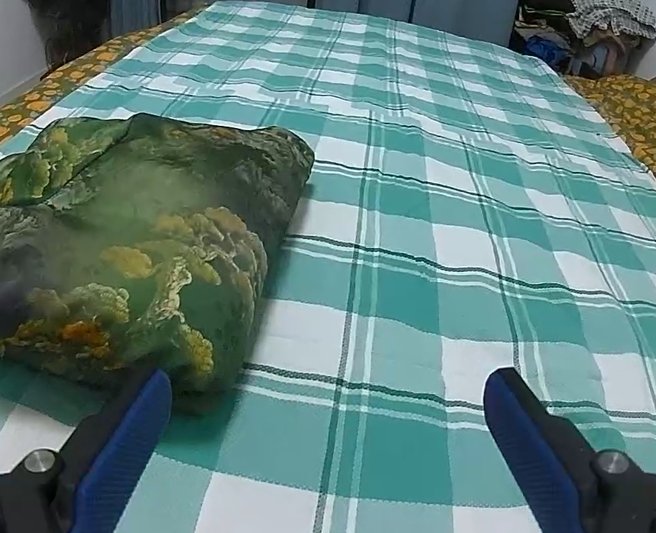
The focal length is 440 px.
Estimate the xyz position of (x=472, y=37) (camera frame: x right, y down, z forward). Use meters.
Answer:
(0.759, -1.185, 1.995)

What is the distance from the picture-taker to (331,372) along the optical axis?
36.4cm

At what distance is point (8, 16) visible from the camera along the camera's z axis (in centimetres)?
162.8

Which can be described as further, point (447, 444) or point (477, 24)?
point (477, 24)

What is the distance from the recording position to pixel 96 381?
30.2cm

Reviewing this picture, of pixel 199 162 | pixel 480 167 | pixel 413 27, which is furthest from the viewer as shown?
pixel 413 27

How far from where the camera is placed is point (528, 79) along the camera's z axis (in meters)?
1.183

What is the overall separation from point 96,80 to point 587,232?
3.189 feet

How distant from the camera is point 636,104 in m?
1.089

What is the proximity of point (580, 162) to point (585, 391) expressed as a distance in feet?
1.931

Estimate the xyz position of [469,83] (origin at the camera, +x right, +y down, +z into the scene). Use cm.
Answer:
(37.2, -47.5, 104.9)

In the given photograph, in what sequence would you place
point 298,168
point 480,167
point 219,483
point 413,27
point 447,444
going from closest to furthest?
point 219,483 < point 447,444 < point 298,168 < point 480,167 < point 413,27

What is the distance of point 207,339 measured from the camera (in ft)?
0.935

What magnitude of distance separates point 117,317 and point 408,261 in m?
0.321

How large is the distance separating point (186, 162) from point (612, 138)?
1.031 meters

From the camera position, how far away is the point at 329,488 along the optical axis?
0.286 metres

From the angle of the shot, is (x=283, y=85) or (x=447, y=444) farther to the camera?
(x=283, y=85)

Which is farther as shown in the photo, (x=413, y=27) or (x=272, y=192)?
(x=413, y=27)

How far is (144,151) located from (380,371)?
0.293m

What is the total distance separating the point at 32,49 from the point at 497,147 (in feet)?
8.435

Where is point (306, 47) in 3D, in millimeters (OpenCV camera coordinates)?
(-56, -581, 1074)

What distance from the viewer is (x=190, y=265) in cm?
30.4

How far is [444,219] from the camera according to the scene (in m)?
0.558
